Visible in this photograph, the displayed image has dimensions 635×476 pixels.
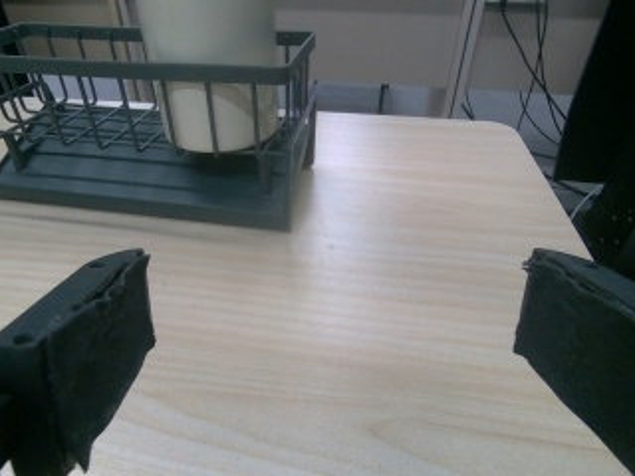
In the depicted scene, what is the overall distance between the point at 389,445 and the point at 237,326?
3.59 inches

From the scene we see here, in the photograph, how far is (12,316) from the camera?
216mm

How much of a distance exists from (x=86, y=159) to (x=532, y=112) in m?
1.563

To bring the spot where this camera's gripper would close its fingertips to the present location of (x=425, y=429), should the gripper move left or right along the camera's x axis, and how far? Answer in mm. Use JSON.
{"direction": "right", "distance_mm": 42}

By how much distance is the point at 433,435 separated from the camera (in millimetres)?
176

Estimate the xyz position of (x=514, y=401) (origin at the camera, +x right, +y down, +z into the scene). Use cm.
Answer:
(8.5, 7.1, 19.0)

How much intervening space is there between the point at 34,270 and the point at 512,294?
276 millimetres

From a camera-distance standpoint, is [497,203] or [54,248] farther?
[497,203]

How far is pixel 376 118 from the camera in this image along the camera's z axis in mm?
449

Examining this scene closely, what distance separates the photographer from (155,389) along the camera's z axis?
18.6 centimetres

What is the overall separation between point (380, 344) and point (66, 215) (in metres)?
0.232

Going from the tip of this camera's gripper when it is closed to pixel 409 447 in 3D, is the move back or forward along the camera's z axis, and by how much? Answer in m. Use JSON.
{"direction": "forward", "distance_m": 0.059}

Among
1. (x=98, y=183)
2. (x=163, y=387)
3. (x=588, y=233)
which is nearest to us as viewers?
(x=163, y=387)

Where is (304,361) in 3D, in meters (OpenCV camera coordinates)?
(-0.006, 0.058, 0.202)

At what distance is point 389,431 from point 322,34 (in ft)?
4.968

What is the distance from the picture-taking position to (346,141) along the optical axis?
15.71 inches

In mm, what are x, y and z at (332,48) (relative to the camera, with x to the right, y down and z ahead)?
(50, -660, 1505)

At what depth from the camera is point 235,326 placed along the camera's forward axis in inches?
8.57

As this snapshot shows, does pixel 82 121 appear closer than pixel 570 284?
No

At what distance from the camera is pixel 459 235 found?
28.6 cm

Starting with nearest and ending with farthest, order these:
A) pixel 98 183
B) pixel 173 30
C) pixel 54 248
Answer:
1. pixel 173 30
2. pixel 54 248
3. pixel 98 183

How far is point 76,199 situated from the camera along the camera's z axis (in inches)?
11.62

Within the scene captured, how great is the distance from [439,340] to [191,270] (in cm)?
14.2

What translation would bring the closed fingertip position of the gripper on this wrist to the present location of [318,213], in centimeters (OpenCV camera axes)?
(-0.2, -2.4, 19.0)

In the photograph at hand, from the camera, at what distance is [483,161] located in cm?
37.3

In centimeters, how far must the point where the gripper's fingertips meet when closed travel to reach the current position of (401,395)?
10.5

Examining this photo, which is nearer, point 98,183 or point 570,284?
point 570,284
